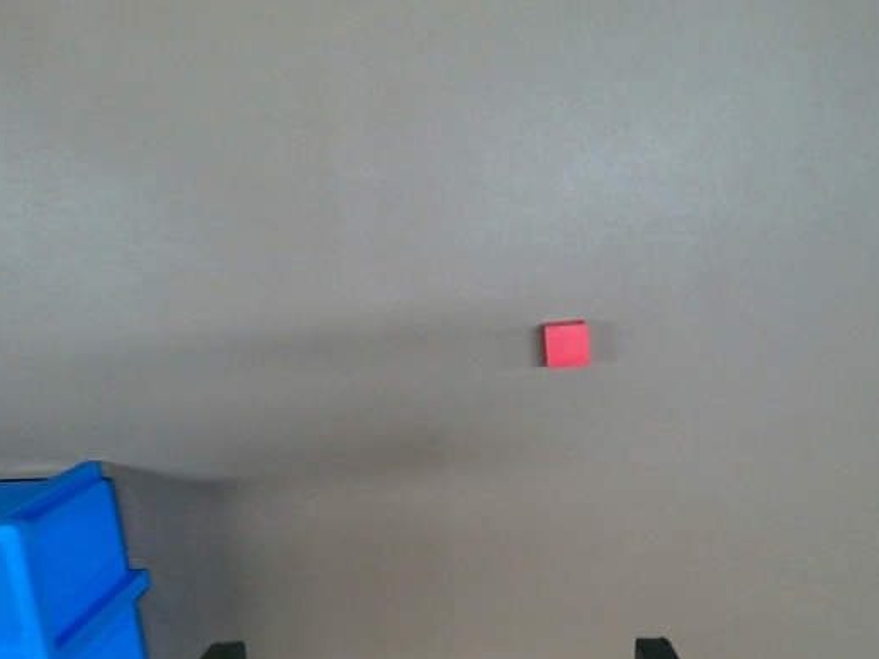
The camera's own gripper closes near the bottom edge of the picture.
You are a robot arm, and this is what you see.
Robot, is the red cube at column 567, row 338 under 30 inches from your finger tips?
Yep
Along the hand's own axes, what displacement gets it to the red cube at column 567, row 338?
Right by 3.3 inches, up by 2.9 inches and forward by 15.9 inches
